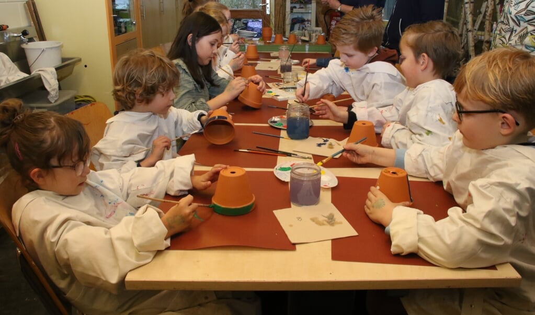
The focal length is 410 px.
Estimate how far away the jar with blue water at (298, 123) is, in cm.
174.9
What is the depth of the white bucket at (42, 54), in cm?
315.0
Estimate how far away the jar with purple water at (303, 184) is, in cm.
118.2
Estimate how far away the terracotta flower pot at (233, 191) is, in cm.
112.8
